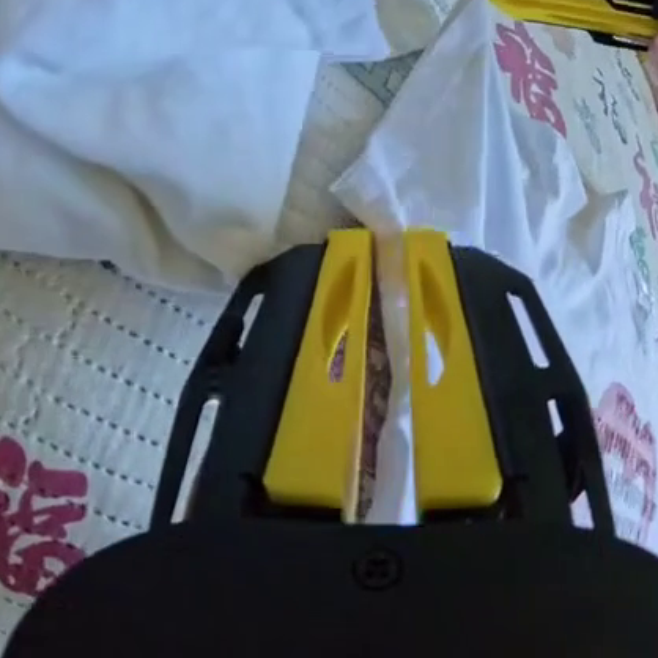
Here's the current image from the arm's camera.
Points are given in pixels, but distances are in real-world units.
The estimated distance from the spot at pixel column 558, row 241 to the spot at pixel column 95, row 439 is 0.32 m.
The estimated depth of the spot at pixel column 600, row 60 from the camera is 0.50 m.
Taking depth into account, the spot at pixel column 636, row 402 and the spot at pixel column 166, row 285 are 0.44 m apart.
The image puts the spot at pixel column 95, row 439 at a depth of 0.12 m.
